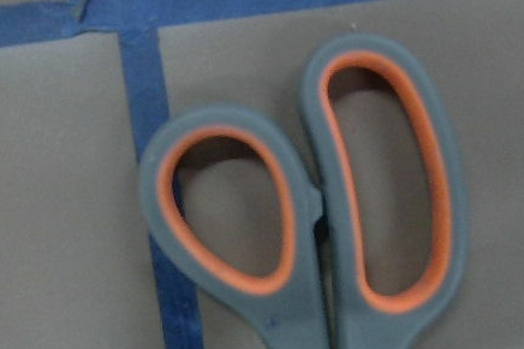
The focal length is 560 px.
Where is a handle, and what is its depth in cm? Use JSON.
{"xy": [379, 324], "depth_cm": 14.0}
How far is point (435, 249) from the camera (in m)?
0.144
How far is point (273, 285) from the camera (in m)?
0.138
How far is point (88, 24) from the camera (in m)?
0.139
